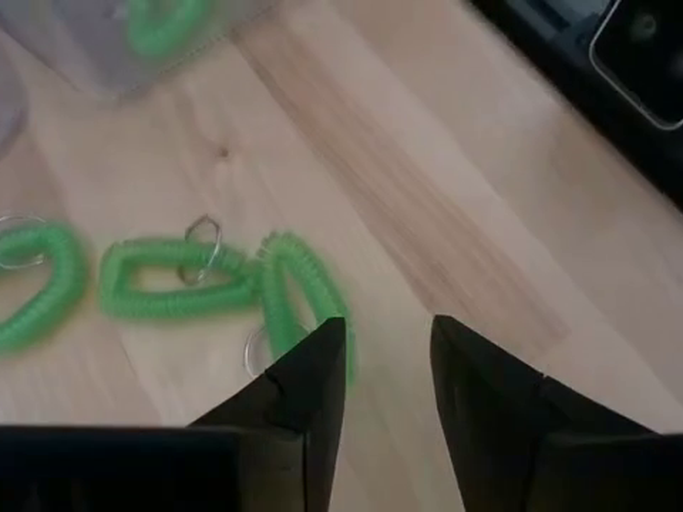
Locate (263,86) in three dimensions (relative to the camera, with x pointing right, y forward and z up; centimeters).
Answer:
(-3.2, 19.4, 7.1)

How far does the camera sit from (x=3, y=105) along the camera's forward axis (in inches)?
8.02

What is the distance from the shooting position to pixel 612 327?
5.82 inches

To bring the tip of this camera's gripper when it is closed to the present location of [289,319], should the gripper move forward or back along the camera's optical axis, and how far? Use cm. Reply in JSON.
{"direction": "forward", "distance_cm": 3.9}

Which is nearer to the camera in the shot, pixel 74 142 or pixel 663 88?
pixel 663 88

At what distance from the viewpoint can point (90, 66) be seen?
20.7 centimetres

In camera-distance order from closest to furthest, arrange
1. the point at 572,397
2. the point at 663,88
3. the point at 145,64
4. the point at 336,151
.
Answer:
the point at 572,397, the point at 663,88, the point at 336,151, the point at 145,64

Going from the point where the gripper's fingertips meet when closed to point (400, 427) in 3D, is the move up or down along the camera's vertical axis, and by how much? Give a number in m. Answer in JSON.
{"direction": "down", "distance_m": 0.033}

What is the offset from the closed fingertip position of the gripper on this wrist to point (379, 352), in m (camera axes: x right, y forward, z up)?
(0.001, 0.041, -0.011)

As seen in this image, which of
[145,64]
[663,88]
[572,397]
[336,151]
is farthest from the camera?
[145,64]

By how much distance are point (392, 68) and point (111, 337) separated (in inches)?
5.89

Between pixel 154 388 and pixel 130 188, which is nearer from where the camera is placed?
pixel 154 388

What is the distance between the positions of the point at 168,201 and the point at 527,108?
14.4 cm

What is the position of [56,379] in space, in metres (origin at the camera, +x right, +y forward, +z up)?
(-0.098, 0.158, -0.042)

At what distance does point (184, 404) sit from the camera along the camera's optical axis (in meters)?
0.15

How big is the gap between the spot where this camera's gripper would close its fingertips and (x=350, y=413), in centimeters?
4.7

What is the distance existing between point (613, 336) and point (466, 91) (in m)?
0.11

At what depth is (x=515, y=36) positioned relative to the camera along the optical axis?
0.19m

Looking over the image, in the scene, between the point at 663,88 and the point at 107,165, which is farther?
the point at 107,165

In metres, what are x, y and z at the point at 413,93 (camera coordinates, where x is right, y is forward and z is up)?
(0.029, 0.186, 0.066)

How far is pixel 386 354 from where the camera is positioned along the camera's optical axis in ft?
0.49

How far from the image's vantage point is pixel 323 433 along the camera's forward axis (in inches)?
2.73

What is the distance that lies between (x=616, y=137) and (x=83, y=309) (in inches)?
8.09

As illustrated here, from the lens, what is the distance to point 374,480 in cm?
13.8

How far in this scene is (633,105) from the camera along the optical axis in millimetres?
154

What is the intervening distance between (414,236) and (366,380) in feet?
0.17

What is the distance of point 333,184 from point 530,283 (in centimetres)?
7.9
